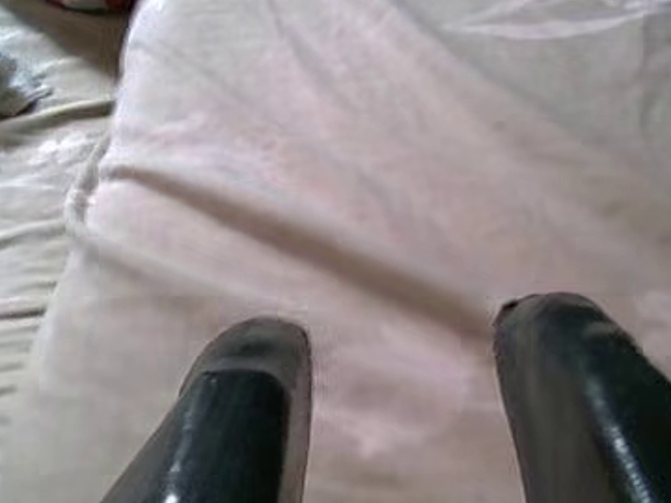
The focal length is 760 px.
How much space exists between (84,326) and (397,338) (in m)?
0.118

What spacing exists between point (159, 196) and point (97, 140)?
285 mm

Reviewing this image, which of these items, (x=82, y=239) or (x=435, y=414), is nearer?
(x=435, y=414)

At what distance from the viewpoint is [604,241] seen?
28.1 centimetres

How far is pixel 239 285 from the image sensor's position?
28.0 centimetres

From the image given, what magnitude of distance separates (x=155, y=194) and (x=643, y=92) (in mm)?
233

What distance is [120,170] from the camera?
1.205ft

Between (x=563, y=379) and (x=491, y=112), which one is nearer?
(x=563, y=379)

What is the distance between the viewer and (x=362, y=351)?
246 millimetres

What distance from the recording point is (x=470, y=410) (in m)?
0.230

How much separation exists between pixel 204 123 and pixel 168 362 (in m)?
0.166

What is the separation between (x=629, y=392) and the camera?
0.217 feet

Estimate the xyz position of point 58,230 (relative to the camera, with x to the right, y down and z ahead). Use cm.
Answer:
(-18.9, -1.3, 53.3)

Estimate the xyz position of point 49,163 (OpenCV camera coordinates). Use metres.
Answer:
(-0.215, -0.065, 0.592)

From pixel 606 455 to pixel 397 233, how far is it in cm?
22.9

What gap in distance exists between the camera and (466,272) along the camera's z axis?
0.273 meters

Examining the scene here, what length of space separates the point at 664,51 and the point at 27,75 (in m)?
0.521

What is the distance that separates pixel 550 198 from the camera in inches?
11.84

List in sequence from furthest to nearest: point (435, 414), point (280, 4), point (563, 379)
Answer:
point (280, 4)
point (435, 414)
point (563, 379)

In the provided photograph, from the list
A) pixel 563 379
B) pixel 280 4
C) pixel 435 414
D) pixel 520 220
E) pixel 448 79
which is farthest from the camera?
pixel 280 4

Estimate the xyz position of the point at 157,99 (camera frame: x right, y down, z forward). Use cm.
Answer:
(-9.4, -8.0, 41.6)

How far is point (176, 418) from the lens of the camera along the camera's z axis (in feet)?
0.224

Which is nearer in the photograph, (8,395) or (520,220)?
(520,220)
